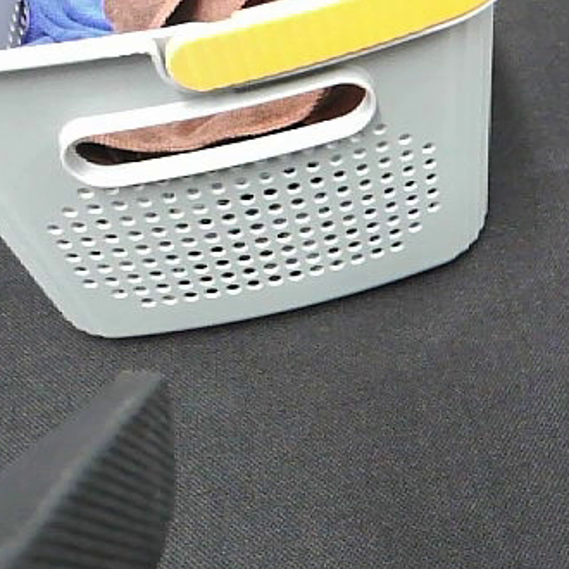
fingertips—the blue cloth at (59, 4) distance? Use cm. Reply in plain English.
Distance from the fingertips to the blue cloth at (59, 4): 44.6 cm.
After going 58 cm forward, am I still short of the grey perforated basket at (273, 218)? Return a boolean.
false
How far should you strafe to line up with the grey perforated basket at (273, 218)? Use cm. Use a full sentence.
The off-center distance of the grey perforated basket at (273, 218) from the gripper centerline is 5.0 cm left.
